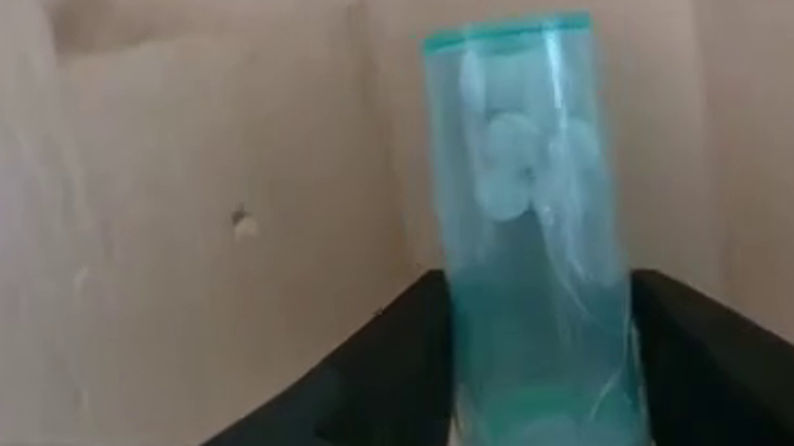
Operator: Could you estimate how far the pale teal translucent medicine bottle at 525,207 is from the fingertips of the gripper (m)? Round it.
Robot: The fingertips are 0.03 m from the pale teal translucent medicine bottle at 525,207.
